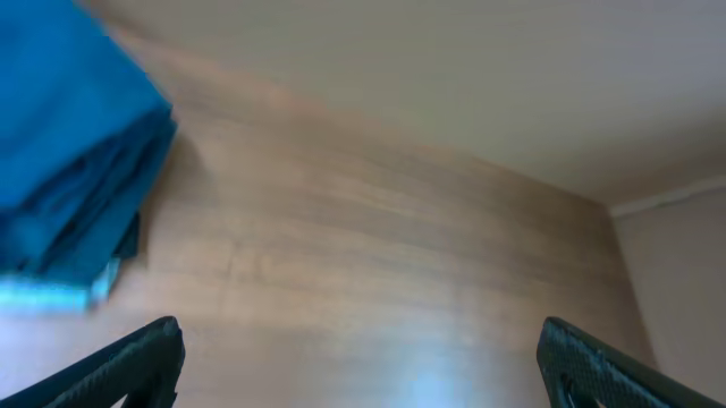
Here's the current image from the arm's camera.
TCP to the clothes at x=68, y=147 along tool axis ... 22.6 centimetres
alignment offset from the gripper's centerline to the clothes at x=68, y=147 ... left 25.0 centimetres, down 2.0 centimetres
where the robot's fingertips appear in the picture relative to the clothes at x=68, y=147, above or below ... below
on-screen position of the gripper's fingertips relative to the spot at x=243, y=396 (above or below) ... above
